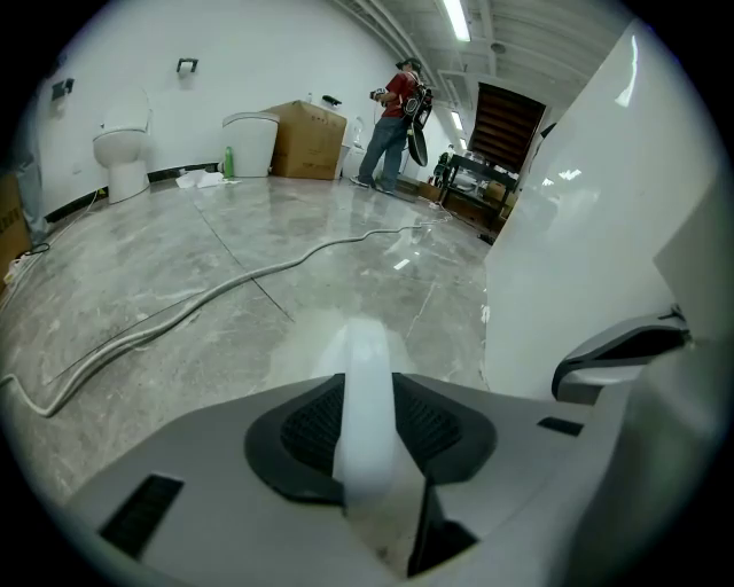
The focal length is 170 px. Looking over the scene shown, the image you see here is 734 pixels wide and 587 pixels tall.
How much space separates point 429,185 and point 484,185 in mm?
985

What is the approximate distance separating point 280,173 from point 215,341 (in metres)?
1.602

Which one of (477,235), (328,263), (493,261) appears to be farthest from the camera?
(477,235)

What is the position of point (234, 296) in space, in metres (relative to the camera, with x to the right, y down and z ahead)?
(-0.176, 0.006, 0.197)

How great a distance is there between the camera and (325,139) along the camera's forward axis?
1203 mm

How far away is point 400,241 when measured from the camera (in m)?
0.521

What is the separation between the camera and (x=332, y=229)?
45.1cm

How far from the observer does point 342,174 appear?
2.381 meters

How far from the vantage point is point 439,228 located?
909 mm

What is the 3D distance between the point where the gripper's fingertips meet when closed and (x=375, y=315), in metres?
0.132

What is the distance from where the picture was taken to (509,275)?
30.8cm

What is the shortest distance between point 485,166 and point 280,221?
280.5 cm

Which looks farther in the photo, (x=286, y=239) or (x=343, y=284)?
(x=286, y=239)

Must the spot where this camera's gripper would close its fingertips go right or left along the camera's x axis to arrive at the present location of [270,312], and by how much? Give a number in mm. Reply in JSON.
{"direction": "left", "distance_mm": 127}

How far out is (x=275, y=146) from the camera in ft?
3.625

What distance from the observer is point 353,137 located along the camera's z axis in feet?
6.806

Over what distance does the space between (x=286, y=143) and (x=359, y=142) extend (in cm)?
174.5

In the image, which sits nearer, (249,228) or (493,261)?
(249,228)

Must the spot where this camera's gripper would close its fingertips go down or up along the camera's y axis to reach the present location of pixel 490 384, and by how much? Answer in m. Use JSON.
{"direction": "down", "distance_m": 0.063}

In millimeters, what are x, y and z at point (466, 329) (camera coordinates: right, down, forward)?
(168, 64, 267)

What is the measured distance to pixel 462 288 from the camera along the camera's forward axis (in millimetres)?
385

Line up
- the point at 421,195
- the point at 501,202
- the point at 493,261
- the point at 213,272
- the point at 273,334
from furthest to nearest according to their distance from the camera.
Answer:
the point at 421,195 > the point at 501,202 > the point at 493,261 > the point at 213,272 > the point at 273,334

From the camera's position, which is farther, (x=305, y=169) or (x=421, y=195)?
(x=421, y=195)

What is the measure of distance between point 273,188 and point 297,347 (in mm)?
942

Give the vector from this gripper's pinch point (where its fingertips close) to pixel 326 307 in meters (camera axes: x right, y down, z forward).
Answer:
(-0.063, -0.032, 0.118)

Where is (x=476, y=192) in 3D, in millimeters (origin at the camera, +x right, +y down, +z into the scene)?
(1924, -1767, 2506)

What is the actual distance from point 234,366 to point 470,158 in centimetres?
463.8
